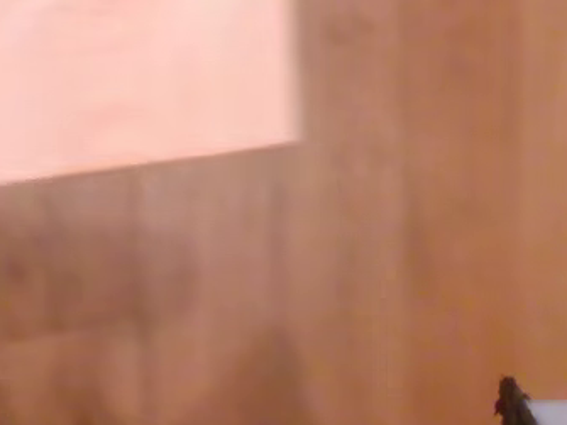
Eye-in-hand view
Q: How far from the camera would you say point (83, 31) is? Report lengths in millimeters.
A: Approx. 298mm.
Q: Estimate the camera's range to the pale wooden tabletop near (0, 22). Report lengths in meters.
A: Approx. 0.285m.
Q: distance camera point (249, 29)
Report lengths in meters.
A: Approx. 0.325m.
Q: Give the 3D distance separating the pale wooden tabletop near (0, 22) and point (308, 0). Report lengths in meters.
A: Approx. 0.188m.
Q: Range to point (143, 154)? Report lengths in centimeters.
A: Approx. 31.7cm.
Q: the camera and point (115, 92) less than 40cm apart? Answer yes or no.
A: Yes.
